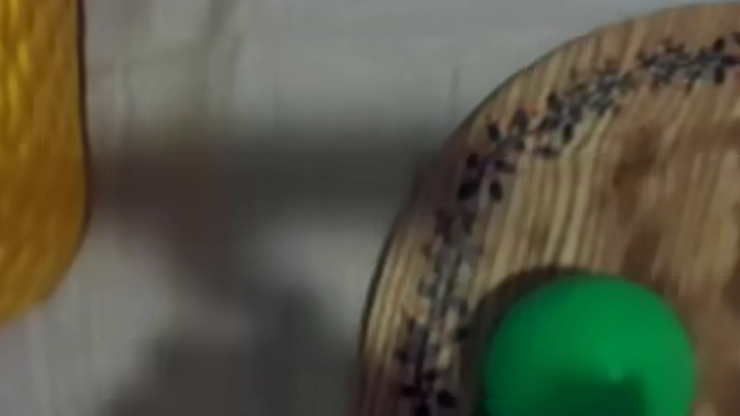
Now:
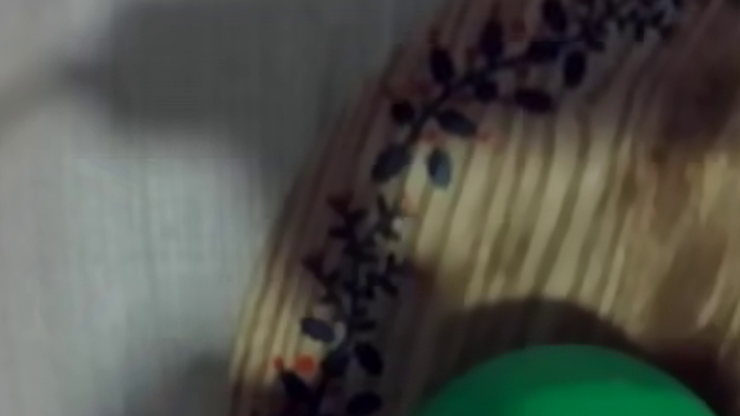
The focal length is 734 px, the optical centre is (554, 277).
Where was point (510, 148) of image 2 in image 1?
[535, 179]
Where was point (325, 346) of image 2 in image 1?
[432, 300]
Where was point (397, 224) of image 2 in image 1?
[474, 224]
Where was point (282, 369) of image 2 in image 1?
[405, 316]
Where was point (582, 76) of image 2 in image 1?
[572, 137]
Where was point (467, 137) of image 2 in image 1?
[510, 173]
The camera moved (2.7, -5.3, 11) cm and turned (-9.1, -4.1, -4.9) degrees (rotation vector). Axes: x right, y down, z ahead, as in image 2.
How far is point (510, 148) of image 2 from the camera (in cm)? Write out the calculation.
Match in image 1: (535, 179)
Lens distortion: small
Corrected for the turn = (535, 179) rotated by (9.1, 4.1, 4.9) degrees = (602, 58)
Shift in x = 602 - 510 = 92 px
Pixels from centre = 602 - 554 = 48 px
Depth = (focal length * move right - pixels from centre * move ahead) / shift = (734 * 2.7 - 48 * 11) / 92 = (1981.8 - 528) / 92 = 1453.8 / 92 = 15.8 cm
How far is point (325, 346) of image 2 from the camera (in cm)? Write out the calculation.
Match in image 1: (432, 300)
Lens distortion: too large to triangulate
Estimated depth: about 16.0 cm
